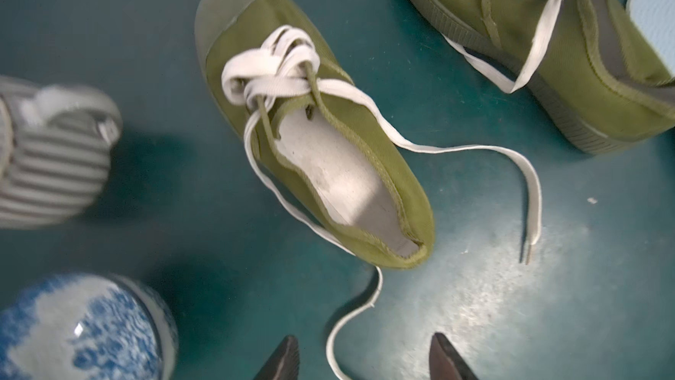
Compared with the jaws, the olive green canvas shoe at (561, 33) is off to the right.
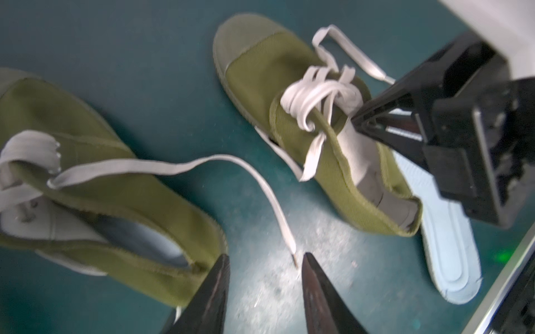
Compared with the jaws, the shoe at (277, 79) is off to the right.
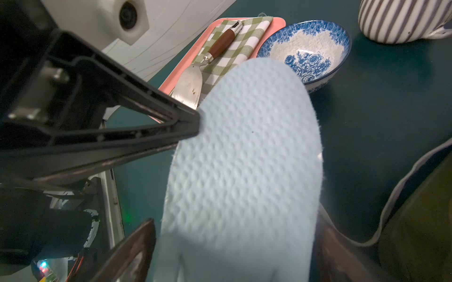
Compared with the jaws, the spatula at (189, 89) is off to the left.
